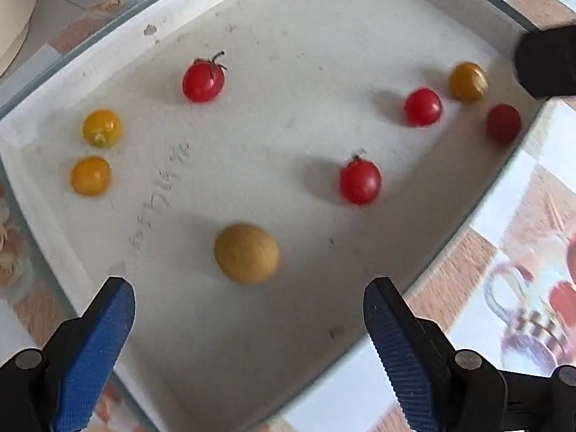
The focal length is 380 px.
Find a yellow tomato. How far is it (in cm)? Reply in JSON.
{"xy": [91, 173], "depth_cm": 17.7}
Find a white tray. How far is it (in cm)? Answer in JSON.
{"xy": [332, 20], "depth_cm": 22.4}
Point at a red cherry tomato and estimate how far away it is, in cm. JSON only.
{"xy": [424, 106], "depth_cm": 17.3}
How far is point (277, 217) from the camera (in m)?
0.17
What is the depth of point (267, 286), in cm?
16.2
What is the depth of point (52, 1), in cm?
120.8
